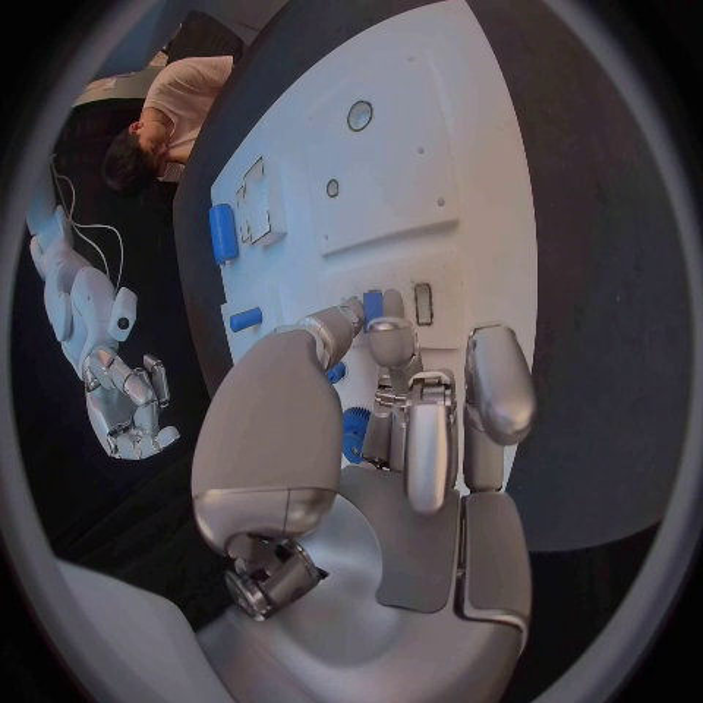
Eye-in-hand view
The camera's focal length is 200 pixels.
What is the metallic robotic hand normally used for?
It is used for gripping and handling objects.

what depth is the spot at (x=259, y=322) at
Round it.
9 inches

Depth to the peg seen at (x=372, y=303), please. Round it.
6 inches

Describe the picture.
A silver robotic hand reaches over a white board with cut-out holes and blue pieces on a dark table, while another robot arm and a person in a light shirt are visible on the left.

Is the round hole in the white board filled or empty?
The larger round hole in the white board is empty.

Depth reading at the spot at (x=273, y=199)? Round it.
7 inches

